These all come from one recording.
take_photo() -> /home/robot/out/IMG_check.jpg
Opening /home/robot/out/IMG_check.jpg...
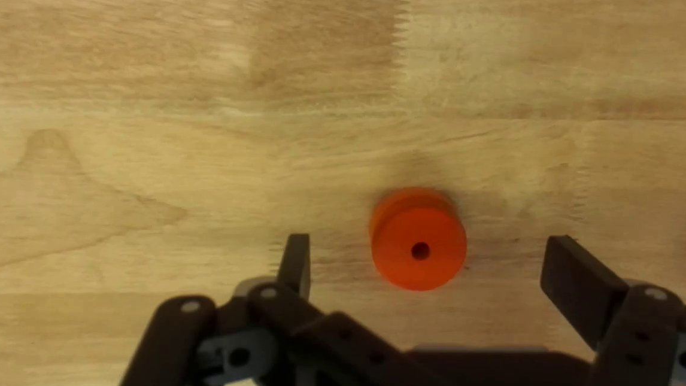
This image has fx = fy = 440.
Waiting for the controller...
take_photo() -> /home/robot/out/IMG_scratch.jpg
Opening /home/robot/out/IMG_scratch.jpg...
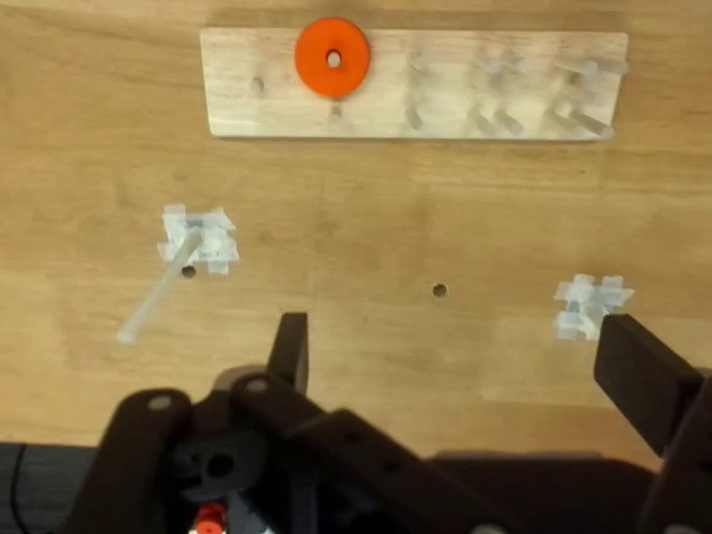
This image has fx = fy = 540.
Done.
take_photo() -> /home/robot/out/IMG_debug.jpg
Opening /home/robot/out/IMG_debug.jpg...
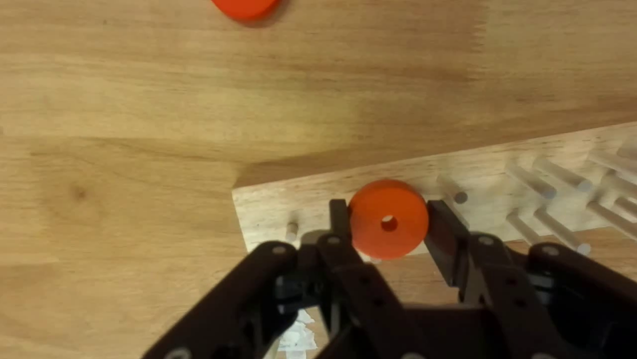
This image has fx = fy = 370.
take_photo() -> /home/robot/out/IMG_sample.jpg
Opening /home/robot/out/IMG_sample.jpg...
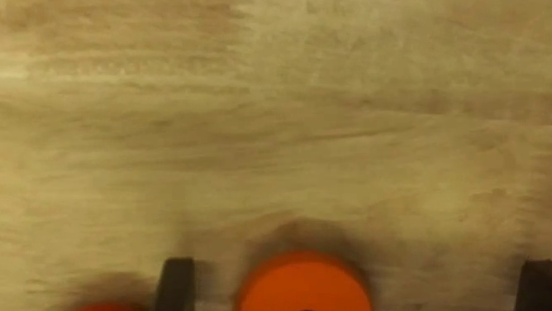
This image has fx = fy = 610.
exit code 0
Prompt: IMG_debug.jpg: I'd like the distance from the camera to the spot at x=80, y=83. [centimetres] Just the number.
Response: 18.2

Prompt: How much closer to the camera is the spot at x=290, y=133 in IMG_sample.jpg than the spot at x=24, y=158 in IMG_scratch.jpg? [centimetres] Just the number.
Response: 15.0

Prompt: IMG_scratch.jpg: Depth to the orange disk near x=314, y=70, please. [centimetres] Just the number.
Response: 27.0

